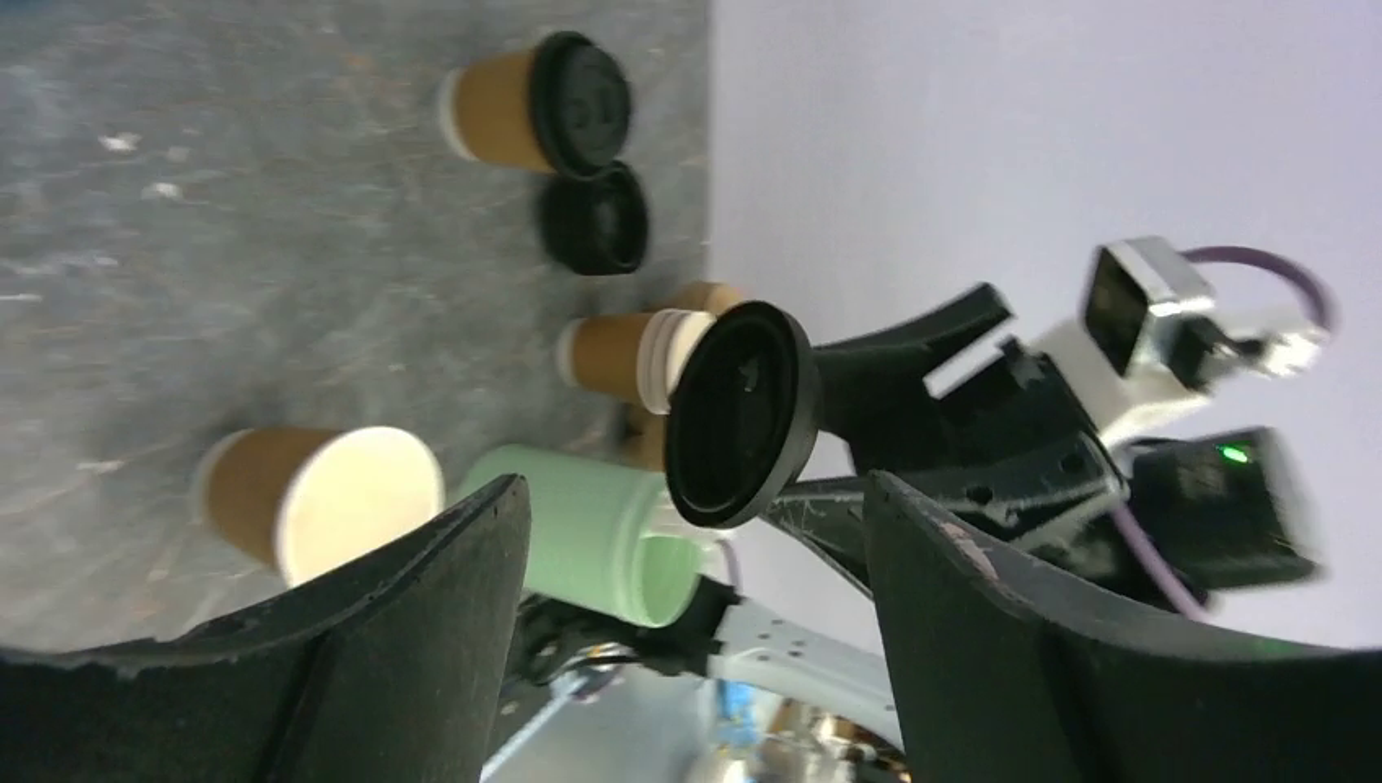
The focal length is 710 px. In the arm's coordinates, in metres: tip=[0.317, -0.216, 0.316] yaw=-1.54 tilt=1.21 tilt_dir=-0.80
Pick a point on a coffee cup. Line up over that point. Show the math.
Coffee cup: at (621, 351)
Spot straight below the gripper: (30, 373)
Offset right in the picture ≈ 0.345 m
Offset up in the picture ≈ -0.034 m (measured parallel to the ground, though from here the point appears above the landing spot)
Picture right, in the arm's axes = (cos(yaw), sin(yaw)) = (cos(-1.54), sin(-1.54)) = (0.031, -1.000)
Picture up, in the arm's axes = (-sin(yaw), cos(yaw)) = (1.000, 0.031)
Move = offset right * picture right + offset up * picture up = 0.345 * (0.031, -1.000) + (-0.034) * (1.000, 0.031) = (-0.023, -0.346) m
Target = tip + move = (0.317, -0.216) + (-0.023, -0.346) = (0.294, -0.562) m
Length of the move = sqrt((-0.023)^2 + (-0.346)^2) = 0.347 m
Lined up to begin with (within 0.02 m)? 0.347 >= 0.02, so no
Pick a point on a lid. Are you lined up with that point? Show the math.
Lid: at (577, 90)
Spot straight below the gripper: (30, 373)
Offset right in the picture ≈ 0.239 m
Offset up in the picture ≈ 0.141 m
Picture right, in the arm's axes = (cos(yaw), sin(yaw)) = (cos(-1.54), sin(-1.54)) = (0.031, -1.000)
Picture up, in the arm's axes = (-sin(yaw), cos(yaw)) = (1.000, 0.031)
Move = offset right * picture right + offset up * picture up = 0.239 * (0.031, -1.000) + 0.141 * (1.000, 0.031) = (0.148, -0.235) m
Target = tip + move = (0.317, -0.216) + (0.148, -0.235) = (0.465, -0.451) m
Length of the move = sqrt(0.148^2 + (-0.235)^2) = 0.278 m
Lined up (within 0.02 m)? 0.278 >= 0.02, so no
